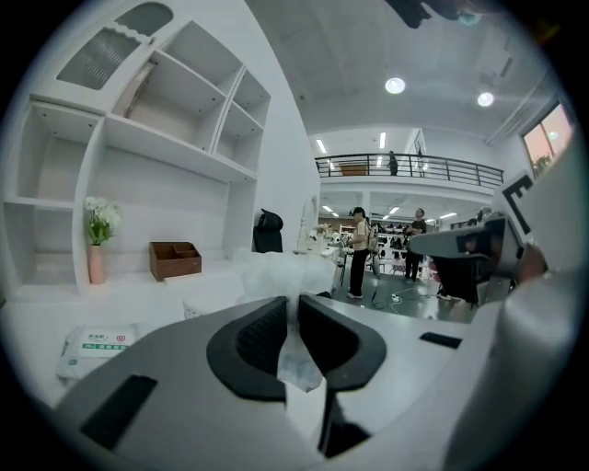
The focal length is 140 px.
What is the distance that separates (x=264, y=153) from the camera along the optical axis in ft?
3.39

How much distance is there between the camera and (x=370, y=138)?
379.7 cm

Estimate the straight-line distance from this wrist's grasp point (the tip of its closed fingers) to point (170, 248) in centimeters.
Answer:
65.3

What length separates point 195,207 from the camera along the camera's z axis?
625 millimetres

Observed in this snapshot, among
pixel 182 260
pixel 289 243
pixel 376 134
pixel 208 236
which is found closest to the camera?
pixel 182 260

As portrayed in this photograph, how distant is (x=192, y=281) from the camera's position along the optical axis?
17.48 inches

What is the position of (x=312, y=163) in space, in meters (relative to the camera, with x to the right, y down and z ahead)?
(0.308, -1.188, 2.188)

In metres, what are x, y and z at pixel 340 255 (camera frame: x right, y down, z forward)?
(0.917, 0.431, 2.622)

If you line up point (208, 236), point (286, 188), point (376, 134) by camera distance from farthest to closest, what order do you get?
point (376, 134)
point (286, 188)
point (208, 236)

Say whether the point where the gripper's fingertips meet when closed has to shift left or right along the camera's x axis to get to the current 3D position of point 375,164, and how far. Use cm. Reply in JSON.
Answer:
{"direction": "right", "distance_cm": 260.6}

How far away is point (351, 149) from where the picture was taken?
4.22 meters

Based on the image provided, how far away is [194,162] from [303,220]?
1.56 m

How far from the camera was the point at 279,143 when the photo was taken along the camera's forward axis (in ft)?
3.98

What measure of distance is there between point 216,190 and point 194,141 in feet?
0.97

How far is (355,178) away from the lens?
4054mm

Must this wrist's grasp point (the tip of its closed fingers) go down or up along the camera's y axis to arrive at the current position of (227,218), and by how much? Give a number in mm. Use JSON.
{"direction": "up", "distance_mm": 144}

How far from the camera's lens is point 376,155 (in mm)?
3774

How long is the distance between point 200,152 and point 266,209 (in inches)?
29.36

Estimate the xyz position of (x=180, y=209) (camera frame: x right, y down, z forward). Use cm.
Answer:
(-54.5, -11.6, 55.4)

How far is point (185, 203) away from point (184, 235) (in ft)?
0.51

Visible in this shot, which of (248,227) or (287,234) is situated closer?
(248,227)

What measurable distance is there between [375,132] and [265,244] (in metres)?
5.11

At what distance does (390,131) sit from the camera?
3.33 metres

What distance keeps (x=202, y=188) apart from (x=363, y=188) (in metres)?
4.47

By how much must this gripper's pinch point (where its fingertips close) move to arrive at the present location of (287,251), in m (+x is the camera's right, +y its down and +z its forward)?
(-0.084, 0.158, 1.480)

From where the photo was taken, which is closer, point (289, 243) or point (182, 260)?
point (182, 260)

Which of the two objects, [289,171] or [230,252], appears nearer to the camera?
[230,252]
